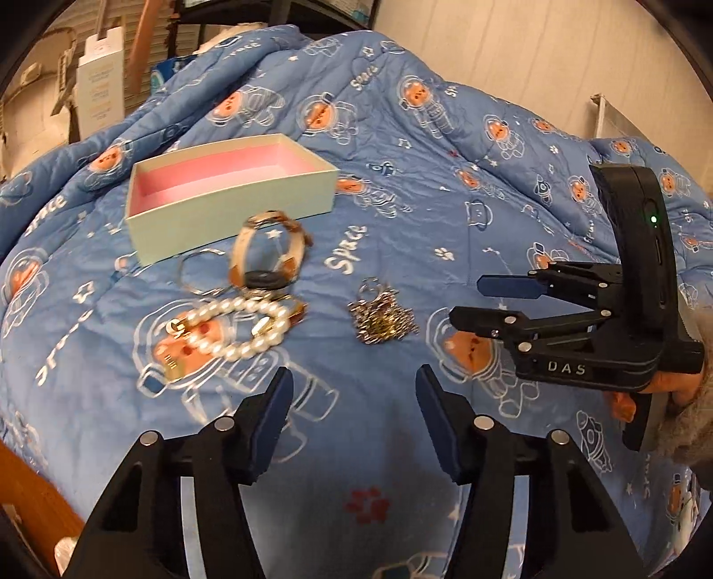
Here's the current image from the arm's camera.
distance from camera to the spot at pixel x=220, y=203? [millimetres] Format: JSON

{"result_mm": 193}

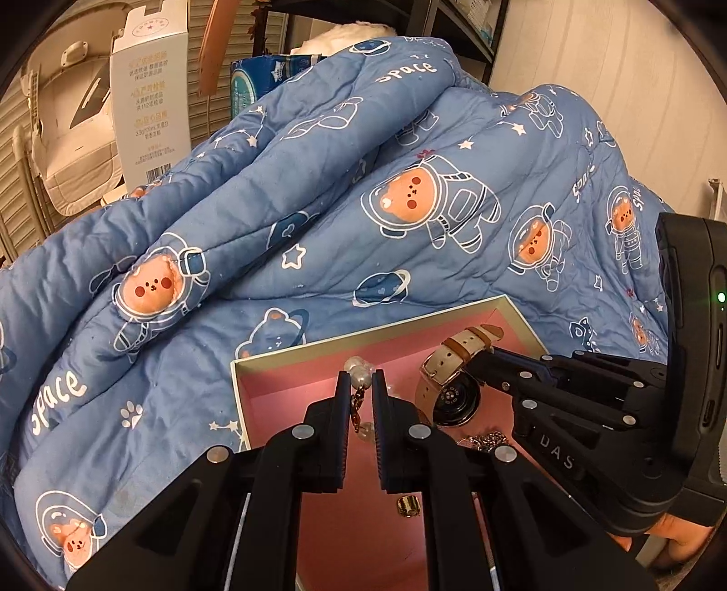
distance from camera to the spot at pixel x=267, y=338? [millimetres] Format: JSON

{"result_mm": 192}

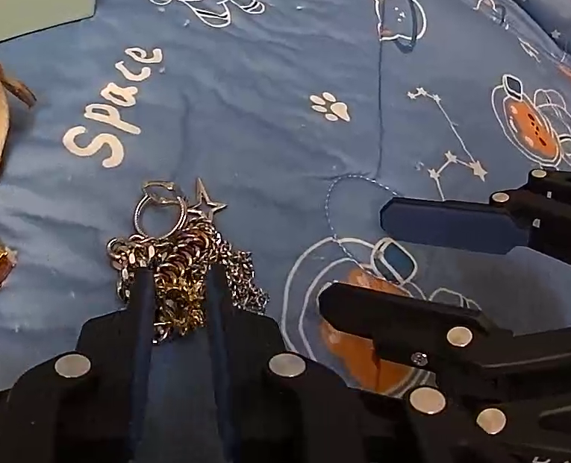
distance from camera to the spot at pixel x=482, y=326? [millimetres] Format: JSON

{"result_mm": 115}

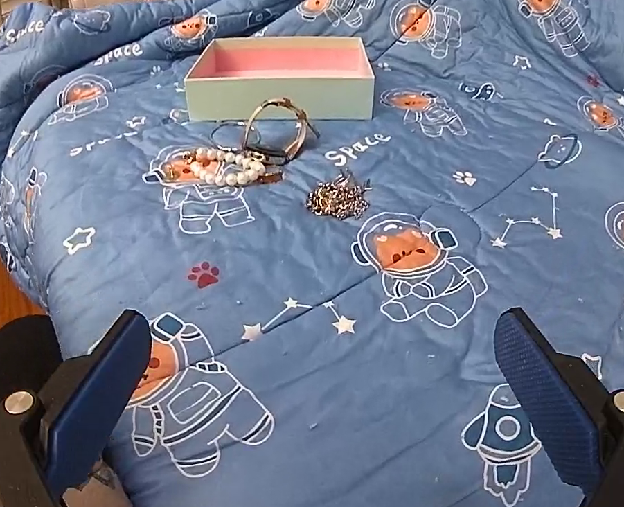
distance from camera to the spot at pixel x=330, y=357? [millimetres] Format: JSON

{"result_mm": 233}

